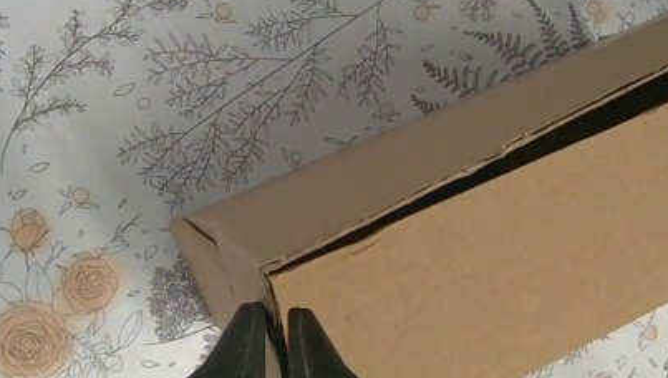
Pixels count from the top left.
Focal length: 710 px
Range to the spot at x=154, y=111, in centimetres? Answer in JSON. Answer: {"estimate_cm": 35.5}
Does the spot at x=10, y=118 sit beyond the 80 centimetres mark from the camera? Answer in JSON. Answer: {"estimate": false}
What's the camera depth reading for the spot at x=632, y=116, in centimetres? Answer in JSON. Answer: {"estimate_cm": 22.5}
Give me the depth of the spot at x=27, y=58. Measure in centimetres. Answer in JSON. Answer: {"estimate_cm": 33.8}
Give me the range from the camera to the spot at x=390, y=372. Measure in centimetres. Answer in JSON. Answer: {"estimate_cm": 19.2}
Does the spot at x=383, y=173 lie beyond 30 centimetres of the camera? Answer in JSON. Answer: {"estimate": false}
